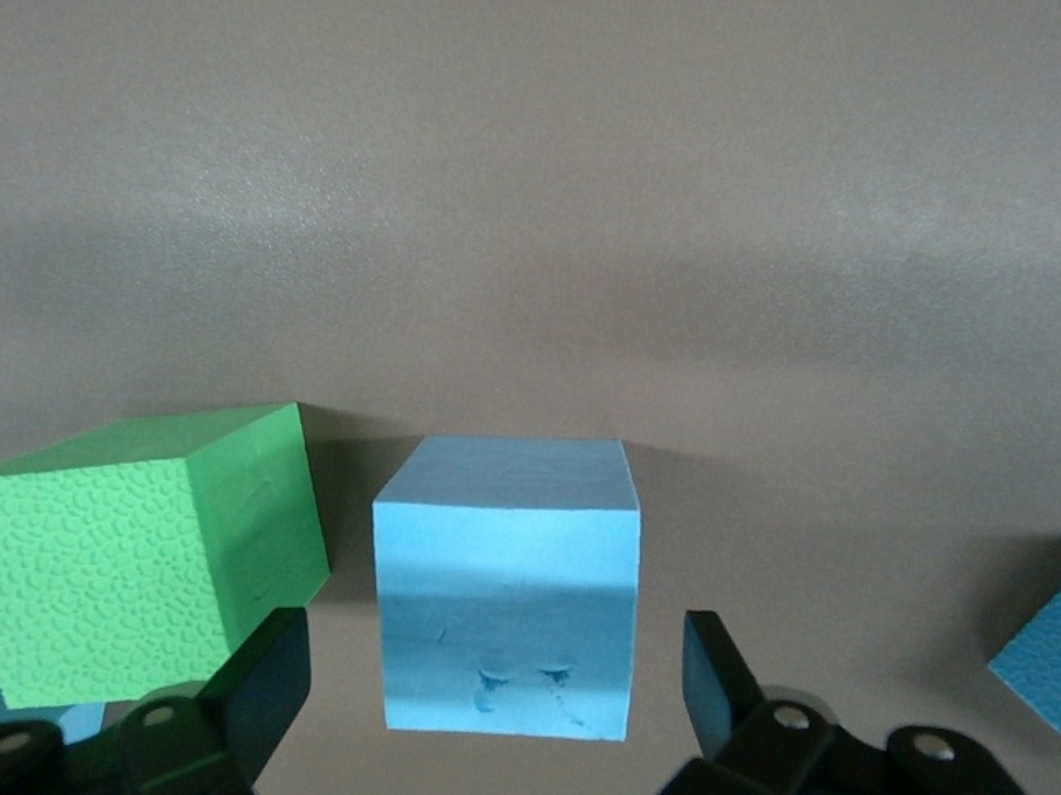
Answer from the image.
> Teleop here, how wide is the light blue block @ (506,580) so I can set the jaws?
about 6.0 centimetres
